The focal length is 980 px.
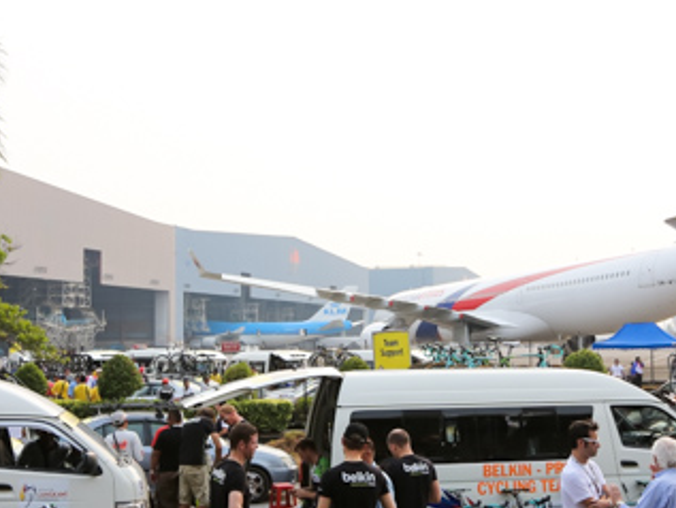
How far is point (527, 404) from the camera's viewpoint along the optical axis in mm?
10101

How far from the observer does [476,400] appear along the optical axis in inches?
394

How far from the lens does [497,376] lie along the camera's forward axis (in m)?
10.3

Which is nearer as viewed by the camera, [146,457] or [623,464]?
[623,464]

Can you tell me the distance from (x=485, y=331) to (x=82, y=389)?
2041 cm

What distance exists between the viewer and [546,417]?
10150mm

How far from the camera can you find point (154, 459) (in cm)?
1222

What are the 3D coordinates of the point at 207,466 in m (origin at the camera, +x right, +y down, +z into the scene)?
(-1.62, 2.65, 11.97)

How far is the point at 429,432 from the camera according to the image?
9.92 meters

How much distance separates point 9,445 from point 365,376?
3.61m

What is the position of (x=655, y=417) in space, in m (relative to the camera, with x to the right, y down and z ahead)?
(3.36, 1.74, 10.26)

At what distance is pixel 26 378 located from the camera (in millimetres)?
26653

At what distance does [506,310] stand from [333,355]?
11.9 meters

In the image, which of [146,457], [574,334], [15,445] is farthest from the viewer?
[574,334]

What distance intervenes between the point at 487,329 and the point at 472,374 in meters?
33.1

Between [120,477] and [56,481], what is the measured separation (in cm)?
58

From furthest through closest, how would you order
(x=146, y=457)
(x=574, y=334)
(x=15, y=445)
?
(x=574, y=334) → (x=146, y=457) → (x=15, y=445)

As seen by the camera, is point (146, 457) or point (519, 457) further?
point (146, 457)

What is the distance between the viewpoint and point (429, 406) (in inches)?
390

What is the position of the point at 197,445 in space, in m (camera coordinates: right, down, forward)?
(-1.70, 2.31, 11.63)

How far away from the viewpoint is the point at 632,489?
10012 millimetres

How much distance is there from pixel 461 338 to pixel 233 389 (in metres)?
32.5

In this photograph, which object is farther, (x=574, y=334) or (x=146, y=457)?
(x=574, y=334)
